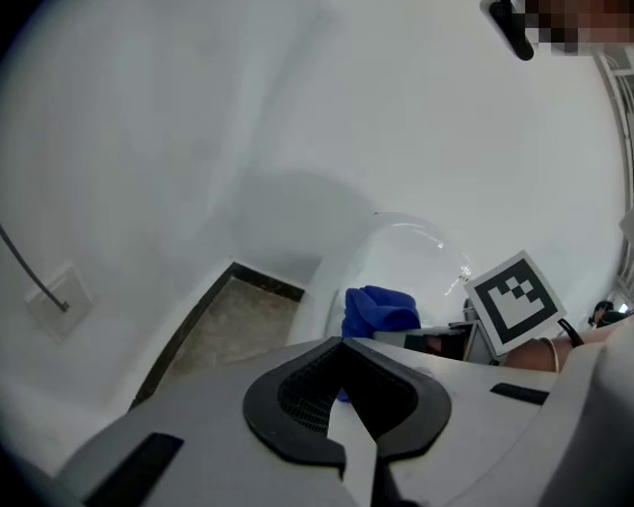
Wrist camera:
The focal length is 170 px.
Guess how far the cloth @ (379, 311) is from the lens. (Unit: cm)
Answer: Depth: 17.2 centimeters.
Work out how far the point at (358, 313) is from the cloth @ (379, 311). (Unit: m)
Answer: About 0.030 meters.
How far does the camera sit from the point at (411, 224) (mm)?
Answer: Estimated at 282 millimeters.
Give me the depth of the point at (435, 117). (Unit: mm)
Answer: I'd estimate 377 millimeters.
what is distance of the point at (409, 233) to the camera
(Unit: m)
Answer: The point at (409, 233) sits about 0.287 meters away.
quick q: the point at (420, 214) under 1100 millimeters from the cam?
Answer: Yes
